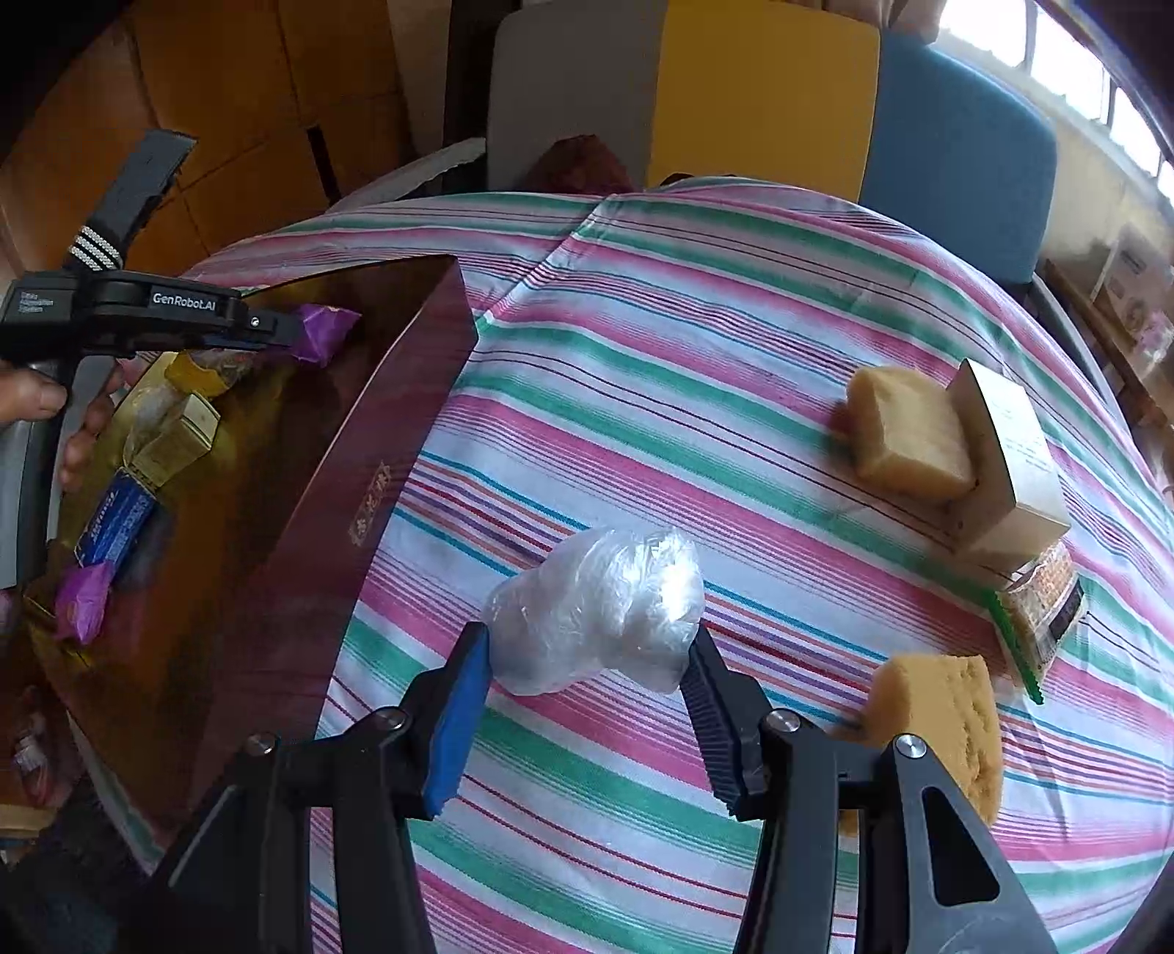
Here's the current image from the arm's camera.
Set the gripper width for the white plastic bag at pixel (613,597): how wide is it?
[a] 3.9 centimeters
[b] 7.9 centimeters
a
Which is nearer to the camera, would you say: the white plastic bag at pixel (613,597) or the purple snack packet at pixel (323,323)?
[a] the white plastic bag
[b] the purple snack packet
a
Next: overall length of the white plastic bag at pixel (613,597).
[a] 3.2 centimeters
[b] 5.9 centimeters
b
